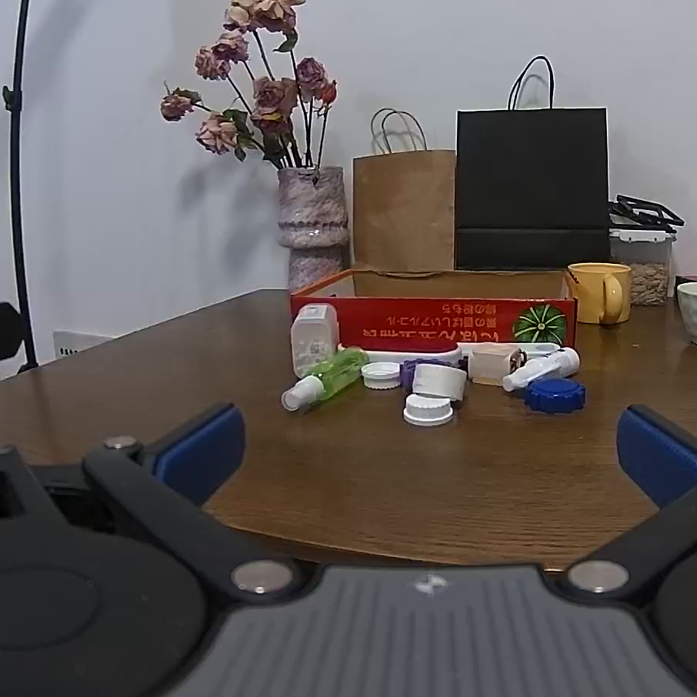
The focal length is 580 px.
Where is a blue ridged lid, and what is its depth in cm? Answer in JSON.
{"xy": [548, 393], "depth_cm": 48.0}
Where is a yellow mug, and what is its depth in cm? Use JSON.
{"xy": [600, 286], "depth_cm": 78.3}
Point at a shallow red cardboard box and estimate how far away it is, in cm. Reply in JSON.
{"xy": [429, 314], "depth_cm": 63.4}
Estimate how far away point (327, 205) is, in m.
1.026
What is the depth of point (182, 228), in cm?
123.6
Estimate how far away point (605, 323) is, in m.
0.782
